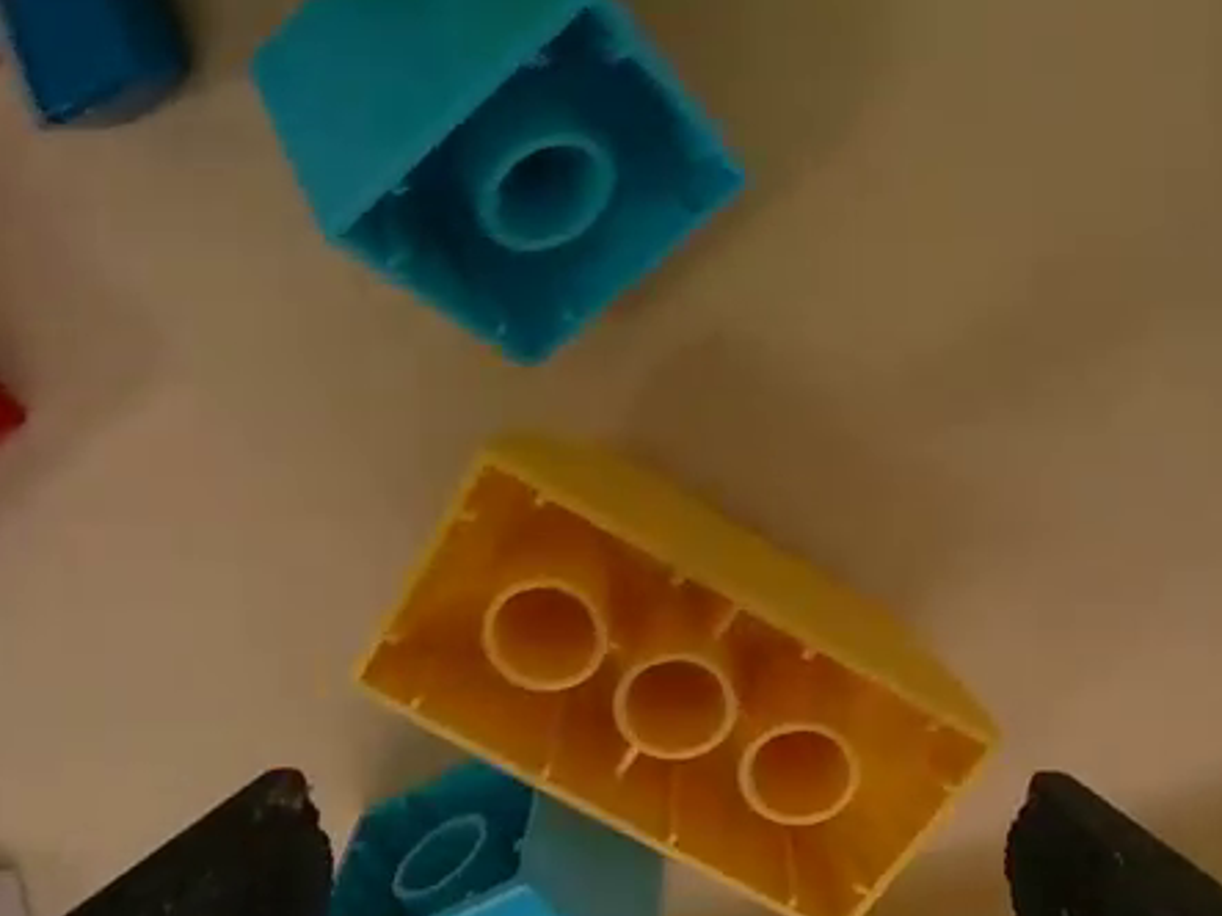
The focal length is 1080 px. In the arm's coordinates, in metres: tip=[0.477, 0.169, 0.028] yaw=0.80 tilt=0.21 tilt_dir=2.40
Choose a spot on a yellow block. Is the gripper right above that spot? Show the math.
Yellow block: pixel (682, 685)
Spot straight below the gripper: (663, 727)
Error right in the image ≈ 0.002 m
Error up in the image ≈ 0.002 m
Image right, in the arm's axes = (cos(yaw), sin(yaw)) = (cos(0.80), sin(0.80)) = (0.697, 0.717)
Image up, in the arm's axes = (-sin(yaw), cos(yaw)) = (-0.717, 0.697)
Move = error right × image right + error up × image up = 0.002 × (0.697, 0.717) + 0.002 × (-0.717, 0.697) = (0.000, 0.003) m
New position = tip + move = (0.477, 0.169) + (0.000, 0.003) = (0.477, 0.172) m
Length of the move = √(0.000² + 0.003²) = 0.003 m
Lined up (within 0.02 m)? 0.003 < 0.02, so yes
